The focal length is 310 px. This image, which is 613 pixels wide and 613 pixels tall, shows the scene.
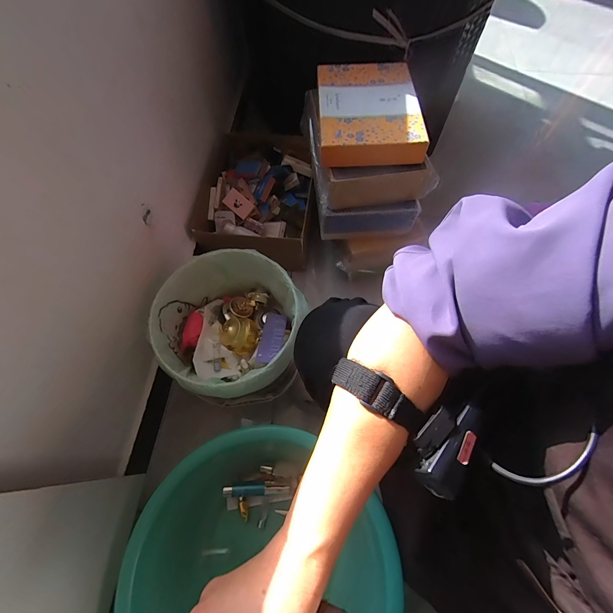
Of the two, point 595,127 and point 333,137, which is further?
point 595,127

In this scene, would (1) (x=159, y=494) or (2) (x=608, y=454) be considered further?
(1) (x=159, y=494)

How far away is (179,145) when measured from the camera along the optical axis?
72.9 cm

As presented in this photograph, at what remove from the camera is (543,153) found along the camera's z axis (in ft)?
2.87

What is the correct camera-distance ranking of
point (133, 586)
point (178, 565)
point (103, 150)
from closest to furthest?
point (133, 586)
point (178, 565)
point (103, 150)

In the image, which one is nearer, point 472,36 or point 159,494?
point 159,494

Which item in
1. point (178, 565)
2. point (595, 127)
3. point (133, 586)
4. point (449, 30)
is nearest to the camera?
point (133, 586)

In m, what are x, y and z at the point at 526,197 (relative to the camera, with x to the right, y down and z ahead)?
(0.669, -0.333, 0.934)

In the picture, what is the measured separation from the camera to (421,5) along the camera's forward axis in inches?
20.71

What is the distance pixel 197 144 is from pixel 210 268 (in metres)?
0.39

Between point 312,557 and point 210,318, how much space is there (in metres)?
0.48

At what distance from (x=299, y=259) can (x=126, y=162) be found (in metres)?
0.43

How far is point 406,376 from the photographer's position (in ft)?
0.72

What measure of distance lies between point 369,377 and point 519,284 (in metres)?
0.11

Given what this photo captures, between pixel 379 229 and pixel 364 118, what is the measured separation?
206 millimetres

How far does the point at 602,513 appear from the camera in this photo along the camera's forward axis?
0.19 metres

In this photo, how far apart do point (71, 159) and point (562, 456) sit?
32.74 inches

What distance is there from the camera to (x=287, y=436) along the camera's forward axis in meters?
0.50

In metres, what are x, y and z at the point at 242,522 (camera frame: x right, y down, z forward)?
(-0.120, 0.406, 0.575)

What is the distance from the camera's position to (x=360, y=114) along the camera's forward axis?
556 mm

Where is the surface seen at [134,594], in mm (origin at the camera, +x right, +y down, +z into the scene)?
(-242, 406, 432)

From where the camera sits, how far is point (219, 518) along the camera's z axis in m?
0.57

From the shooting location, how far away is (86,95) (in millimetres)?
789
